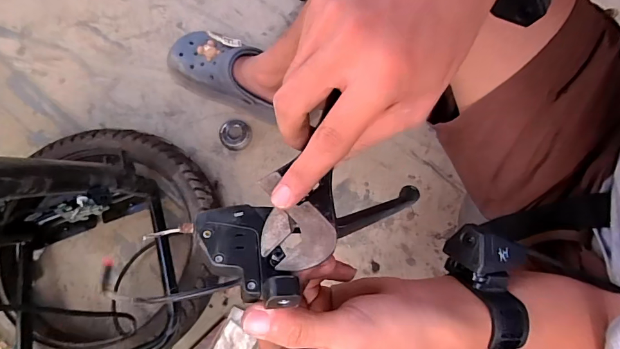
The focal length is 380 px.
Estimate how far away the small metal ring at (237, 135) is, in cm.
66.6
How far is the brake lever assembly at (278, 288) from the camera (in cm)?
22.9
